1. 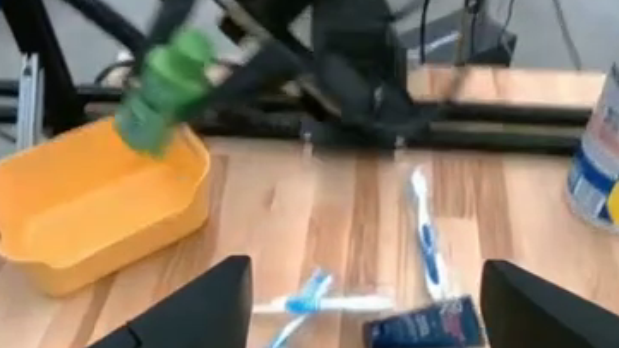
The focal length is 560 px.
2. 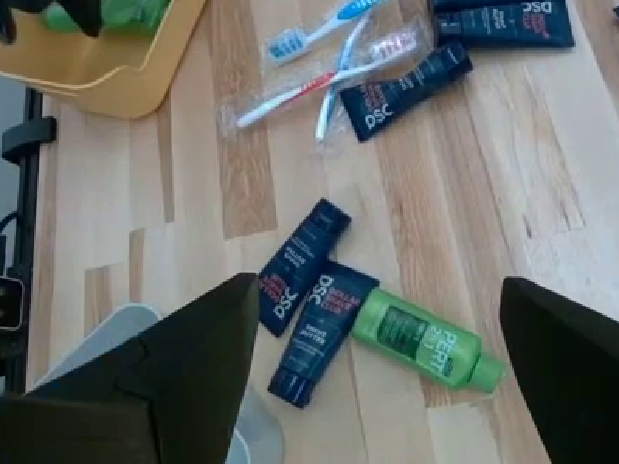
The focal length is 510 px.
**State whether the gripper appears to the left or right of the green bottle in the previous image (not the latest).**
right

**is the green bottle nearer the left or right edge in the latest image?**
right

